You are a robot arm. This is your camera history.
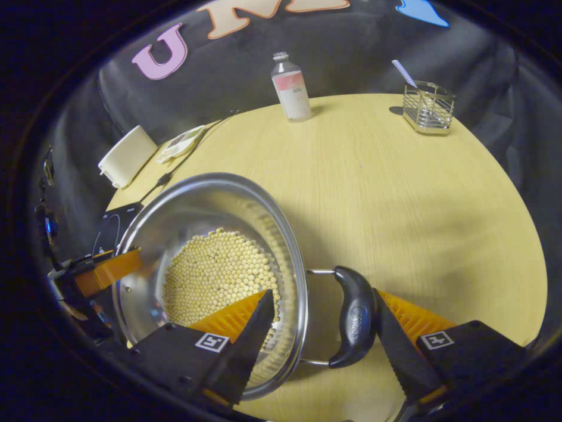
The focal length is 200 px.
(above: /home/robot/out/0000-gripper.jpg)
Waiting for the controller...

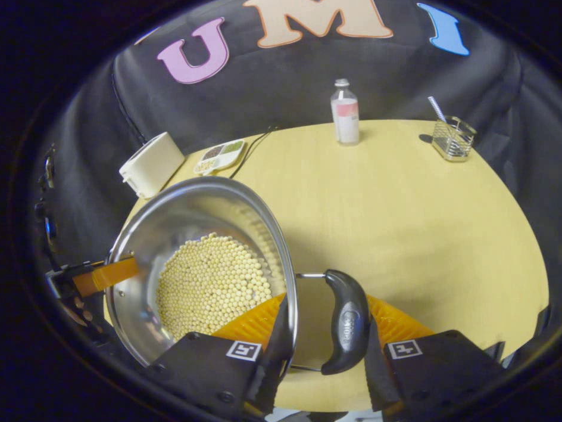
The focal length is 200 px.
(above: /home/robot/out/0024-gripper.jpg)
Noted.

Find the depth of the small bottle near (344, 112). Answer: 365 mm.
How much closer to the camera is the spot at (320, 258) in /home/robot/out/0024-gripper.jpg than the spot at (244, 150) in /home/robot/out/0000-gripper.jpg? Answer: 101 mm.
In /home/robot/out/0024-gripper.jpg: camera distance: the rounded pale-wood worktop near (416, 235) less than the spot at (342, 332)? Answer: No.
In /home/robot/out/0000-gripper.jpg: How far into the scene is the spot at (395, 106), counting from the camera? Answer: 336 mm.
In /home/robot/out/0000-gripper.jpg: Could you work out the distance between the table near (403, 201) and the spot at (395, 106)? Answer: 331 mm.
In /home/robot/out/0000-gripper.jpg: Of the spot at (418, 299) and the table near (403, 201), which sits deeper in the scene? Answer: The table near (403, 201).
